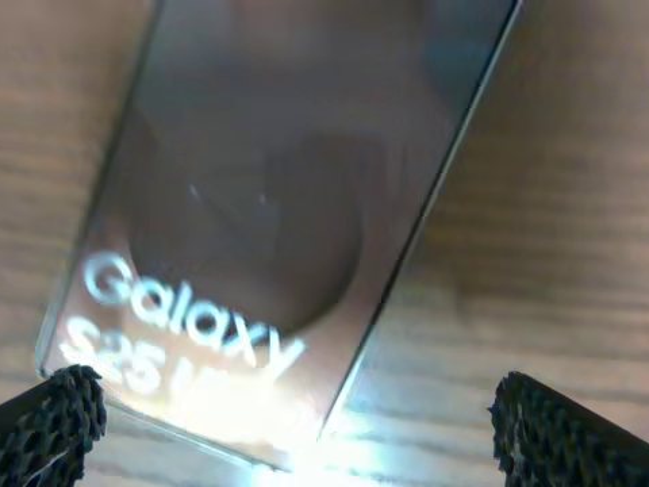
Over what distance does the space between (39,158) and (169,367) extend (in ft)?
0.215

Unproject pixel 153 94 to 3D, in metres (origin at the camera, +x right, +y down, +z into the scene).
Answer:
(-0.043, -0.038, 0.108)

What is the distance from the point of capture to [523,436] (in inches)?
3.61

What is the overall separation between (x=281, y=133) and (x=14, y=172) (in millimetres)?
72

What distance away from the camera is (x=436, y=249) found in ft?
0.389

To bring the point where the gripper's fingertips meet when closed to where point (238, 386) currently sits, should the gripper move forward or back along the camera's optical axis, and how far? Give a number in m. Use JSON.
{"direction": "forward", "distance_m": 0.025}

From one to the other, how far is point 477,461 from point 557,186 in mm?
80

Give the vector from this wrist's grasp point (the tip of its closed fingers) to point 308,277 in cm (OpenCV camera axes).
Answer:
(0.3, -2.5, 2.1)

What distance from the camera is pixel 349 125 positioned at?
11.1cm

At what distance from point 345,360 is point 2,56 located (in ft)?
0.389

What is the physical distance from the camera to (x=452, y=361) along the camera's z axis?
0.403 ft

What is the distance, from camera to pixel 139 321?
0.117 m

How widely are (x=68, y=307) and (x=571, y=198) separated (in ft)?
0.452

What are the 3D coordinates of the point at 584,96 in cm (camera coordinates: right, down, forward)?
(6.6, -3.7, 11.4)

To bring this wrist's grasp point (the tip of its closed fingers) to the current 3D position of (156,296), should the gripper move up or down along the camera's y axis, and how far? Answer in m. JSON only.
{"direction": "up", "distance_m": 0.019}

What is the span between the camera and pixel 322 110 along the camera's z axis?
111 mm

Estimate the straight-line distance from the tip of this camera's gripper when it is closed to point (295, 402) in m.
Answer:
0.028

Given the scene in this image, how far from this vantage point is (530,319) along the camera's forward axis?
0.402 ft

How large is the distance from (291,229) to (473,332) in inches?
2.25

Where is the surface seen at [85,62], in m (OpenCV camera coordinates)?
(-0.061, -0.046, 0.107)

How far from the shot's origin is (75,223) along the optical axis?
113 mm

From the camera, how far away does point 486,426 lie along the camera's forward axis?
0.127m
